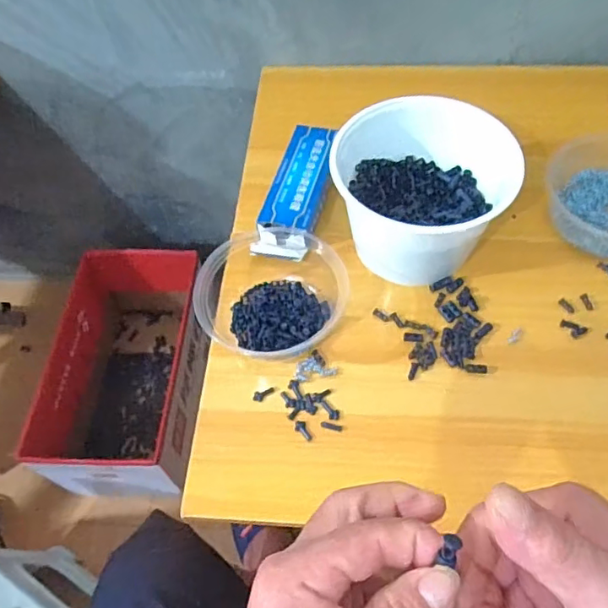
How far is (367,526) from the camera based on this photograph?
22.7 cm

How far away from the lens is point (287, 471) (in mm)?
463

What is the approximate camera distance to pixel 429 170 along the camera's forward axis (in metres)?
0.576

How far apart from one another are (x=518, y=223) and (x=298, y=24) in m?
0.376

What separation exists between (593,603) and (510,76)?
0.690 m

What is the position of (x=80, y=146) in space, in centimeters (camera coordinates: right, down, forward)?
(-36.3, -25.6, 89.8)

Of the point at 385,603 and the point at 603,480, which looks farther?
the point at 603,480

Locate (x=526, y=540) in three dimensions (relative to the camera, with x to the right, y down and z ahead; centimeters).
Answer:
(8.1, 8.7, 20.2)

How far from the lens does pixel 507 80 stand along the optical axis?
2.380ft

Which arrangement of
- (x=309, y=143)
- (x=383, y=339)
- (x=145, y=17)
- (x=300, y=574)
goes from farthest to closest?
(x=145, y=17)
(x=309, y=143)
(x=383, y=339)
(x=300, y=574)

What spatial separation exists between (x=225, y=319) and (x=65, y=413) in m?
0.514

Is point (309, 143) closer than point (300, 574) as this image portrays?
No

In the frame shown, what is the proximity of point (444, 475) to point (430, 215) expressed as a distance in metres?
0.234

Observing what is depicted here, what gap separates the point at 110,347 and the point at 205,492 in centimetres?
67.4

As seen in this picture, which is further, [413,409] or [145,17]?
[145,17]

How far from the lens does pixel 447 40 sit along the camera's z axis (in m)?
0.708

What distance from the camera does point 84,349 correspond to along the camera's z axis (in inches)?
37.74

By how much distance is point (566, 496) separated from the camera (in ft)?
0.774

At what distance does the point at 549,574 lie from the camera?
0.659 feet

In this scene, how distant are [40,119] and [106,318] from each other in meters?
0.377

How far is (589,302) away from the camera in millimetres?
525

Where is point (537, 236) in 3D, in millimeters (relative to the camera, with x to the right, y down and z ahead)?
(239, -70, 565)

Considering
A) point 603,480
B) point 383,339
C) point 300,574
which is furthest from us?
point 383,339
